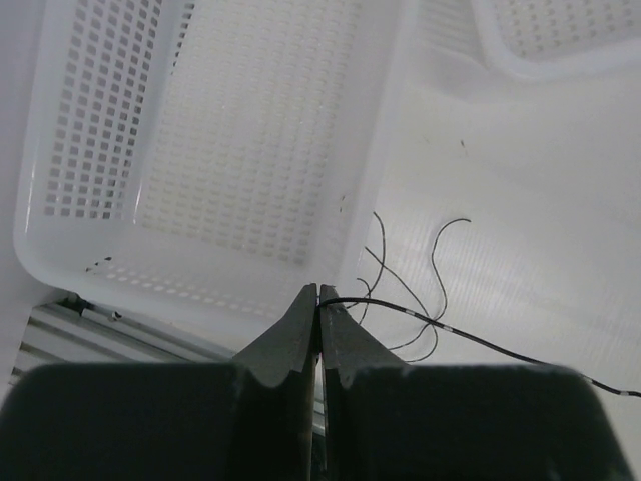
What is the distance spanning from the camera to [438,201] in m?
0.373

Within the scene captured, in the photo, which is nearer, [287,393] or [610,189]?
[287,393]

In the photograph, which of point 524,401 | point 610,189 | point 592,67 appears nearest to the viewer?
point 524,401

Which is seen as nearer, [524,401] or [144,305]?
[524,401]

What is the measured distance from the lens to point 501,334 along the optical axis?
0.375 metres

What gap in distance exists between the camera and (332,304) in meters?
0.116

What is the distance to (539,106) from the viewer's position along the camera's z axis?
0.356m

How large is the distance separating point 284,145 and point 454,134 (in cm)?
16.4

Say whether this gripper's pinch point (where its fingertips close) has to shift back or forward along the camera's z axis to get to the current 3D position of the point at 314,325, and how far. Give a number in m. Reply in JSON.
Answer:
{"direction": "back", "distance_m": 0.047}

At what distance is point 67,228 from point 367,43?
31.5cm

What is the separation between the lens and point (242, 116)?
38.5 cm

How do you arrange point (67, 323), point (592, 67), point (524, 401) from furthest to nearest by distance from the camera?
point (67, 323), point (592, 67), point (524, 401)

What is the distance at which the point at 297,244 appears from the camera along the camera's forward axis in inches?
15.30

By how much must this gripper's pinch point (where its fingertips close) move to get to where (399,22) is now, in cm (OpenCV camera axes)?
(6.5, -17.6, 11.8)

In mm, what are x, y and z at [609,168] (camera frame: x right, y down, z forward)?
(282, -77, 353)

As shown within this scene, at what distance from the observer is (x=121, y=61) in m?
0.349

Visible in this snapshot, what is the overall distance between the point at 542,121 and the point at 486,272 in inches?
5.95

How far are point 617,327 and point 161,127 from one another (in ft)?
1.601

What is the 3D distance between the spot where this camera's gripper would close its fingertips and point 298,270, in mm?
242

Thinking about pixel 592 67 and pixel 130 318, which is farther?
pixel 130 318

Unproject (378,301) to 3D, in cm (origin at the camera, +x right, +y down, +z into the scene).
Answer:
(6.7, 5.0, 38.5)

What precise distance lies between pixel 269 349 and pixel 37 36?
1.187ft

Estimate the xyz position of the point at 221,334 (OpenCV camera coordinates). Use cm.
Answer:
(-9.4, 8.9, 41.6)

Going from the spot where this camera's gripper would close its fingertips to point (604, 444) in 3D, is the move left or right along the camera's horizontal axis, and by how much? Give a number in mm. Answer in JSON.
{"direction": "right", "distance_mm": 23}

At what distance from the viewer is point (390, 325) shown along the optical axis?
1.273 ft

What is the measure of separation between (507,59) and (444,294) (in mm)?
209

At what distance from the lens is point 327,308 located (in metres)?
0.112
